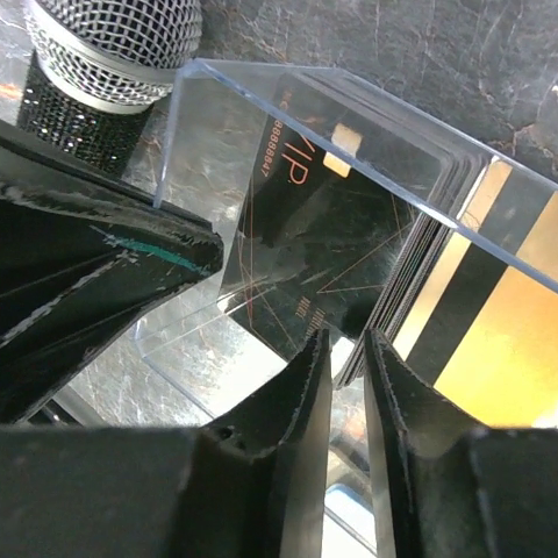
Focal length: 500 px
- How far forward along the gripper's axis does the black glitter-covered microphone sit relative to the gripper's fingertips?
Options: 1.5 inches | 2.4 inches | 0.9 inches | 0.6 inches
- 2.4 inches
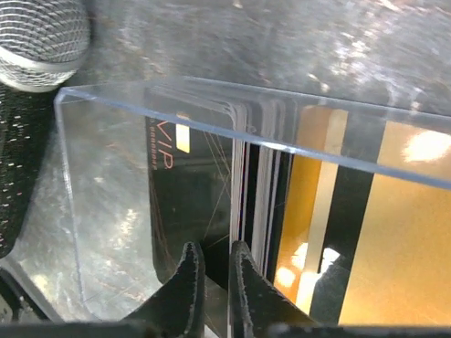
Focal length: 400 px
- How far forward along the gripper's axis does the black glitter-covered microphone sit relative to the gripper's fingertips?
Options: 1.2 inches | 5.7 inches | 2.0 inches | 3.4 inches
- 3.4 inches
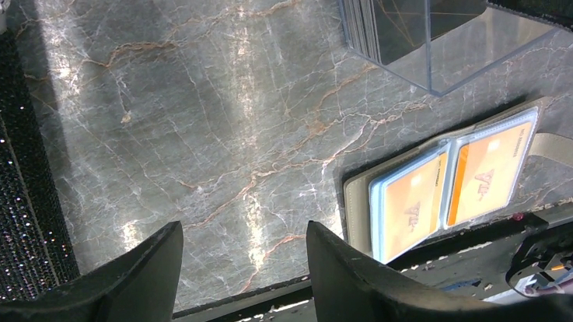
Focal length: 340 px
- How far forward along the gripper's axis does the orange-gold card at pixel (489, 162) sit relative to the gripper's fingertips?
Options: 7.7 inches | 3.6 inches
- 3.6 inches
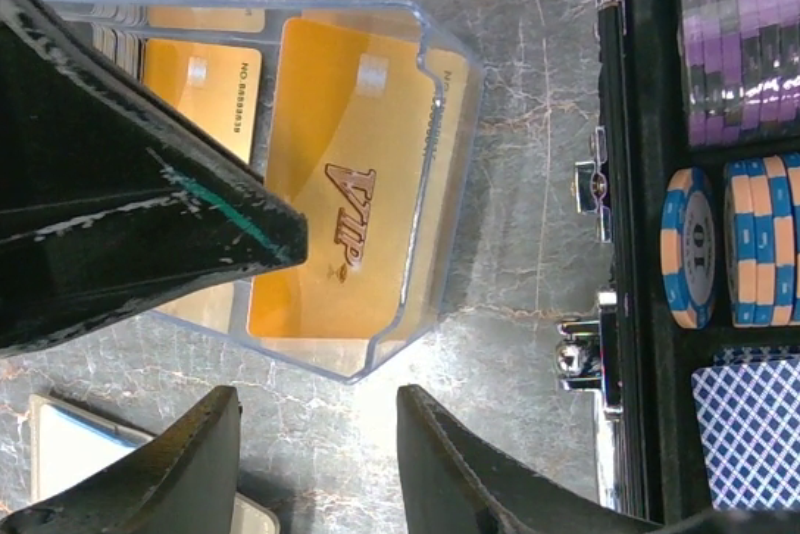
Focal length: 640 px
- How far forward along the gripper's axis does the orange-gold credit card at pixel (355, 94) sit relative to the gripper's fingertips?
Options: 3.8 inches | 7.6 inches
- 3.8 inches
